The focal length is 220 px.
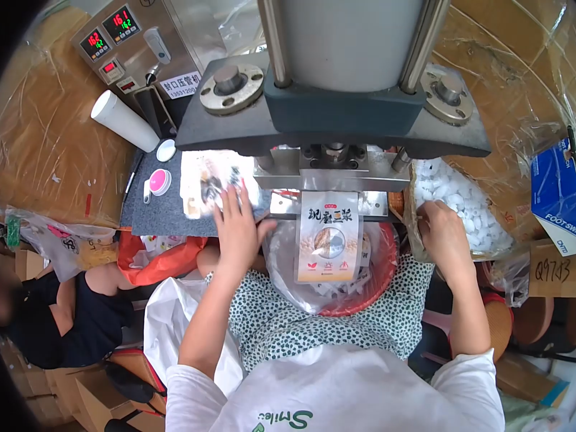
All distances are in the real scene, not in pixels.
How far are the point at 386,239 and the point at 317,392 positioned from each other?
0.448 meters

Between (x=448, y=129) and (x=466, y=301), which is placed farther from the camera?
(x=466, y=301)

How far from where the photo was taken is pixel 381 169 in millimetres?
271

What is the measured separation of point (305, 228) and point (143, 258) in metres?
0.616

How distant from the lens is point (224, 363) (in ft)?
1.602

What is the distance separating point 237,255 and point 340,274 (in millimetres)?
169

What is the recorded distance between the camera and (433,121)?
4.83 inches

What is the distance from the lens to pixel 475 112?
0.120 meters

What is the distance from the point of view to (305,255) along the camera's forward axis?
333mm

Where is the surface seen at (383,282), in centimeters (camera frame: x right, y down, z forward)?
(24.9, 17.6, 52.5)

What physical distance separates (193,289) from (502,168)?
2.377 ft

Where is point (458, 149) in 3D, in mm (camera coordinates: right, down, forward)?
(121, -49, 119)

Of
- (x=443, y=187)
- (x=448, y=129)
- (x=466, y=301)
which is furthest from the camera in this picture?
(x=443, y=187)

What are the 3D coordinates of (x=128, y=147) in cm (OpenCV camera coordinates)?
(-41.4, -17.1, 44.1)

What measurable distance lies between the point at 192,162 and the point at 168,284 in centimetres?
31.1

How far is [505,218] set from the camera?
0.221 m

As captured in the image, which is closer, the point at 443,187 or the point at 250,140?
the point at 250,140

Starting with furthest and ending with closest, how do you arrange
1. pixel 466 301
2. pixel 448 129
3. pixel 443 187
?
1. pixel 443 187
2. pixel 466 301
3. pixel 448 129

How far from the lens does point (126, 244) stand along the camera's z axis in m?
0.594

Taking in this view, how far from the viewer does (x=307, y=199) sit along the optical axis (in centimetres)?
34.7

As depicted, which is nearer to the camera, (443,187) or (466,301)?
(466,301)

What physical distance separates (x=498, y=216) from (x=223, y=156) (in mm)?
521

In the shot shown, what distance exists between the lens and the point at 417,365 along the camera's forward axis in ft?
2.576
